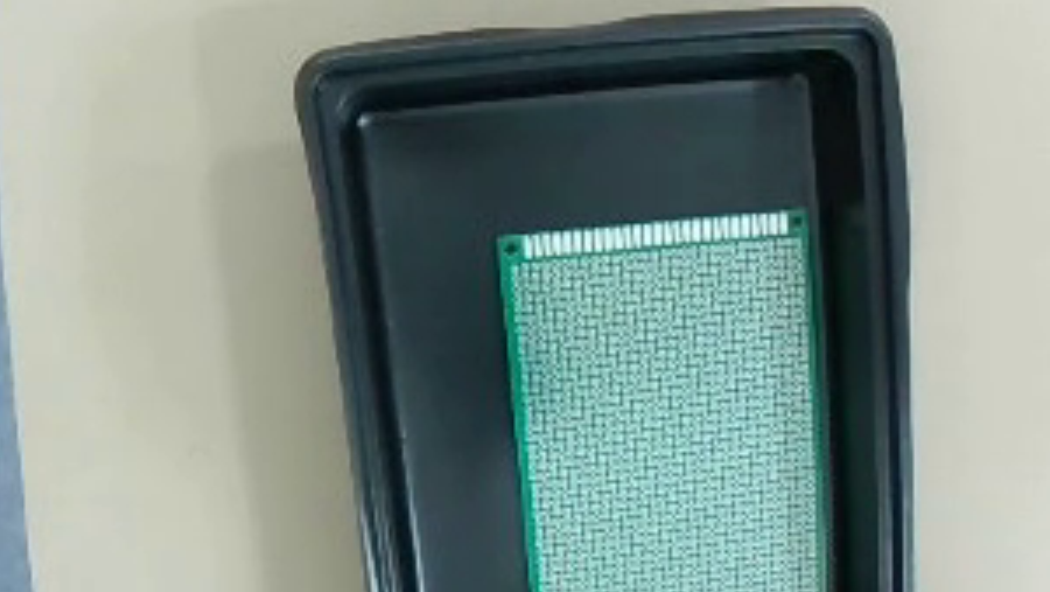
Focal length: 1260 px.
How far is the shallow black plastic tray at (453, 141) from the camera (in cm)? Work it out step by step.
Actual size ≈ 13.3 cm
Edges: (351, 441), (903, 372)
Apparent size = √((903 - 351)² + (441 - 372)²) = 556 px
Distance = focal length × actual size / apparent size = 1260 × 13.3 / 556 = 30.1 cm
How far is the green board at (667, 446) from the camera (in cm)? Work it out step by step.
Actual size ≈ 8.0 cm
Edges: (521, 460), (824, 432)
Apparent size = √((824 - 521)² + (460 - 432)²) = 304 px
Distance = focal length × actual size / apparent size = 1260 × 8.0 / 304 = 33.2 cm
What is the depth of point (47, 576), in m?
0.32
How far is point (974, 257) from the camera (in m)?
0.31
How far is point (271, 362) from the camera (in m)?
0.31
